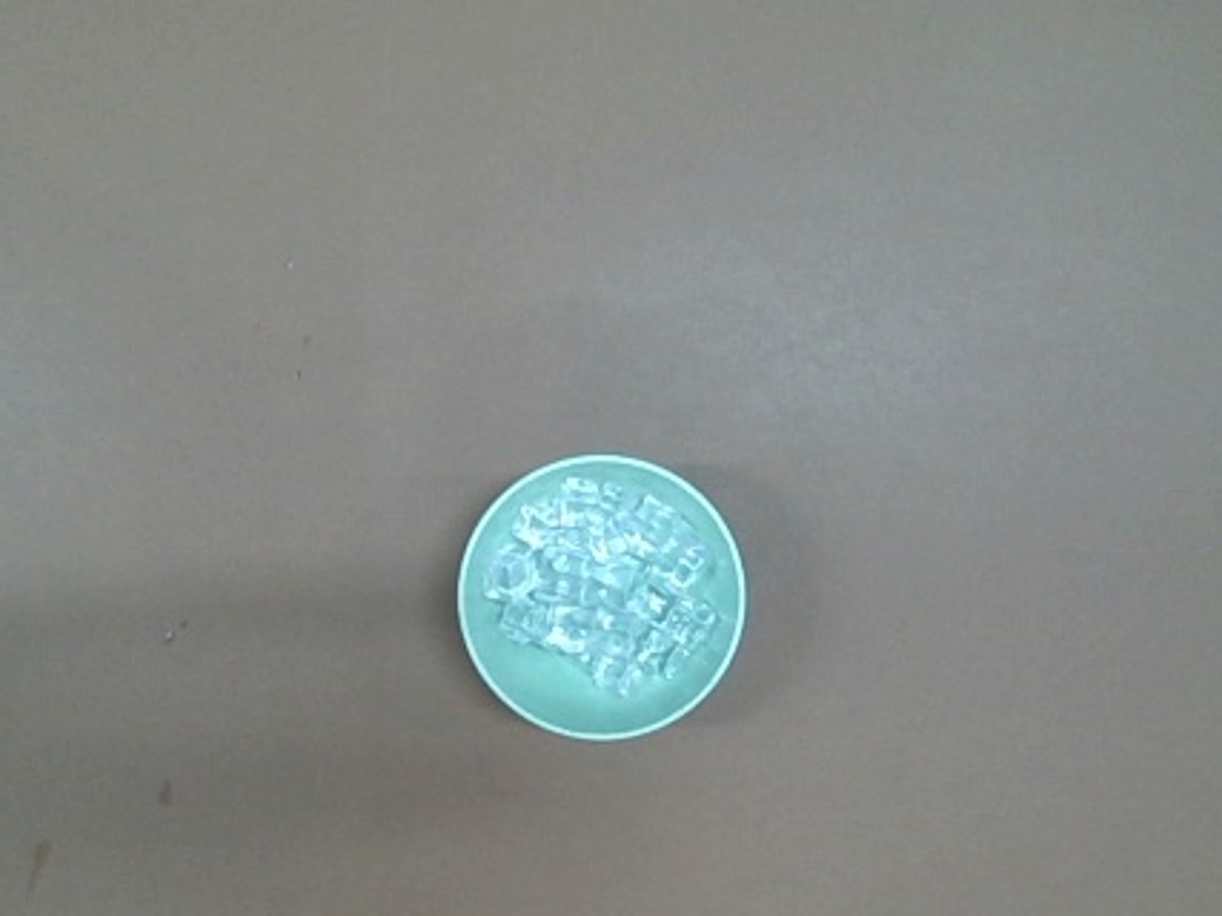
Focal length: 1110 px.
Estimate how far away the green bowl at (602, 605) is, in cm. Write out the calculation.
Real size ≈ 13.8 cm
Edges: (456, 598), (748, 598)
Size in the image = 748 − 456 = 292 px
Distance = focal length × real size ÷ size in the image = 1110 × 13.8 ÷ 292 = 52.5 cm
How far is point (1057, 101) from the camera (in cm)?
52.8
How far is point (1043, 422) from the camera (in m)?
0.552
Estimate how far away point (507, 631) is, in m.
0.548
